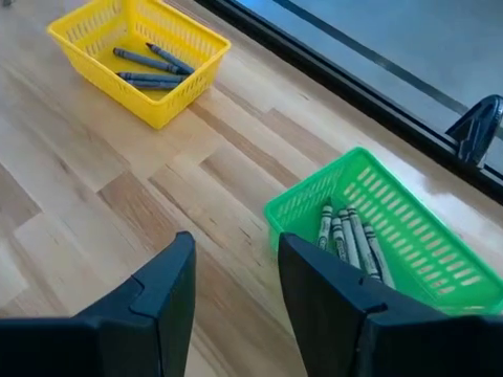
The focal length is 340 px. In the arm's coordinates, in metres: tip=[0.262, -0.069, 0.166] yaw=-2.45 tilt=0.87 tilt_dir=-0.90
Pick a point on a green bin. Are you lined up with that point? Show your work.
Green bin: pixel (392, 236)
Where the gripper would land if lowered vertically: (217, 325)
Offset right in the image ≈ 0.154 m
Offset up in the image ≈ 0.073 m
Image right, in the arm's axes = (cos(yaw), sin(yaw)) = (cos(-2.45), sin(-2.45)) = (-0.770, -0.638)
Image up, in the arm's axes = (-sin(yaw), cos(yaw)) = (0.638, -0.770)
Move = offset right * image right + offset up * image up = 0.154 * (-0.770, -0.638) + 0.073 * (0.638, -0.770) = (-0.072, -0.154) m
Goal = tip + move = (0.262, -0.069) + (-0.072, -0.154) = (0.190, -0.223) m
Distance to move = sqrt((-0.072)^2 + (-0.154)^2) = 0.170 m
Lined up (within 0.02 m)? 0.170 >= 0.02, so no
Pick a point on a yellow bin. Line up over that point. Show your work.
Yellow bin: pixel (143, 58)
Where the gripper would land if lowered vertically: (217, 325)
Offset right in the image ≈ -0.084 m
Offset up in the image ≈ 0.285 m
Image right, in the arm's axes = (cos(yaw), sin(yaw)) = (cos(-2.45), sin(-2.45)) = (-0.770, -0.638)
Image up, in the arm's axes = (-sin(yaw), cos(yaw)) = (0.638, -0.770)
Move = offset right * image right + offset up * image up = -0.084 * (-0.770, -0.638) + 0.285 * (0.638, -0.770) = (0.247, -0.166) m
Goal = tip + move = (0.262, -0.069) + (0.247, -0.166) = (0.509, -0.235) m
Distance to move = sqrt(0.247^2 + (-0.166)^2) = 0.298 m
Lined up before the move (within 0.02 m)? 0.298 >= 0.02, so no
